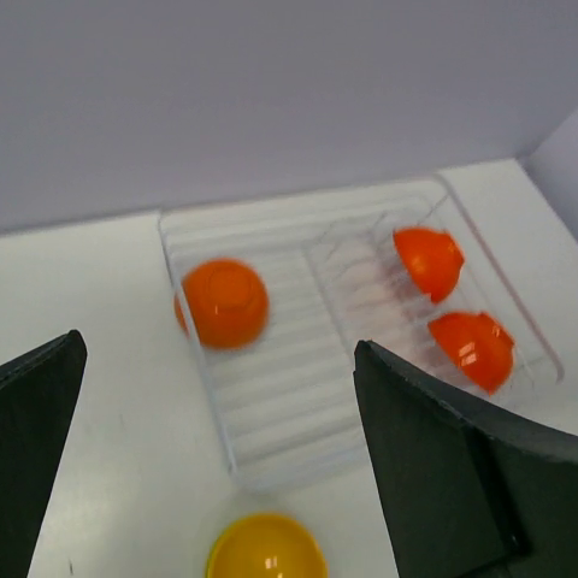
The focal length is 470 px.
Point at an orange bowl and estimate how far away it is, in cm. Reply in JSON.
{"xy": [226, 295], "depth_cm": 53.2}
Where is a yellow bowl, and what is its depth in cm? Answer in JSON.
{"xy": [264, 544], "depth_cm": 45.2}
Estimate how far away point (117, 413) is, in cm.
51.9
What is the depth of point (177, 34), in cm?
43.1
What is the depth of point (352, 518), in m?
0.52
